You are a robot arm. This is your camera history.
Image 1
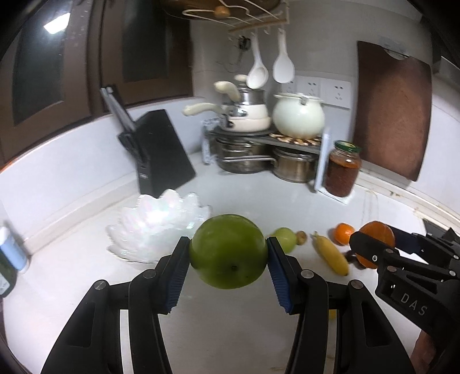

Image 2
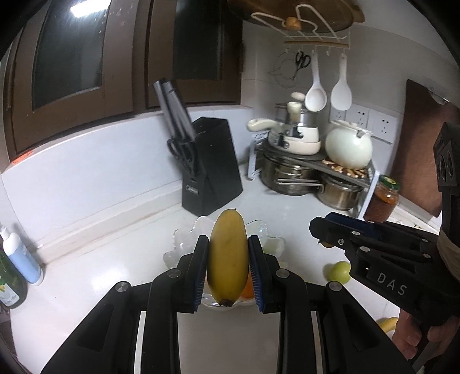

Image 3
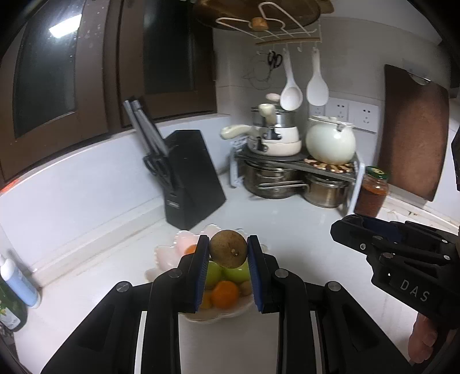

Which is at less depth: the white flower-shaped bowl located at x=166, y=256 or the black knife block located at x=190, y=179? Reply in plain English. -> the white flower-shaped bowl
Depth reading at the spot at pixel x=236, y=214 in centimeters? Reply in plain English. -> It's roughly 48.3 centimetres from the lens.
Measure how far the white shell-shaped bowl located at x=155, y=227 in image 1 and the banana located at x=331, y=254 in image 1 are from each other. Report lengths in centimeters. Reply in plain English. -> Somewhere around 34.2 centimetres.
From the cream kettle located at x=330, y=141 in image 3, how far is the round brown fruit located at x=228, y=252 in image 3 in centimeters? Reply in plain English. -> Just about 43.6 centimetres.
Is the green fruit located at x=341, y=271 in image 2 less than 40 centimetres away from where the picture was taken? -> Yep
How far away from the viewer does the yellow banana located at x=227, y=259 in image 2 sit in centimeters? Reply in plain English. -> About 9.6 centimetres.
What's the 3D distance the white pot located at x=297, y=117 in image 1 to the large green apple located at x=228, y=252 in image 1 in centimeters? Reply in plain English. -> Looks like 44.0 centimetres.
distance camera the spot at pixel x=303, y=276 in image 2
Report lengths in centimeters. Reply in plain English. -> About 28.9 centimetres from the camera.
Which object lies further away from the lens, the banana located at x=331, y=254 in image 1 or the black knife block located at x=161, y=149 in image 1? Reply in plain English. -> The black knife block, it's more distant.
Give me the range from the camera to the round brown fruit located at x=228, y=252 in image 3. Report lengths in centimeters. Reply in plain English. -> 10.6 centimetres.
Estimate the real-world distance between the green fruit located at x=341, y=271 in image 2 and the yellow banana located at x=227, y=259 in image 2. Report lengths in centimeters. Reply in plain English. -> Roughly 27.3 centimetres.
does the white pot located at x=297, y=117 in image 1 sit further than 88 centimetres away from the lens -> Nope
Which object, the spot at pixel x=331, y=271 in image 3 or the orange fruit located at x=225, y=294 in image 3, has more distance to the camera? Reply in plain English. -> The spot at pixel x=331, y=271 in image 3, by depth.
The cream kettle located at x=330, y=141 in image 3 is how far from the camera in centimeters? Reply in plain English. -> 39.7 centimetres.
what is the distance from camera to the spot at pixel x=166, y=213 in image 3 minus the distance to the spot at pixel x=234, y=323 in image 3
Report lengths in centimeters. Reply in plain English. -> Around 22.1 centimetres, I think.
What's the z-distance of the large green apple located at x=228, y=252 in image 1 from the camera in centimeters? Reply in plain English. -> The large green apple located at x=228, y=252 in image 1 sits about 9.3 centimetres away.
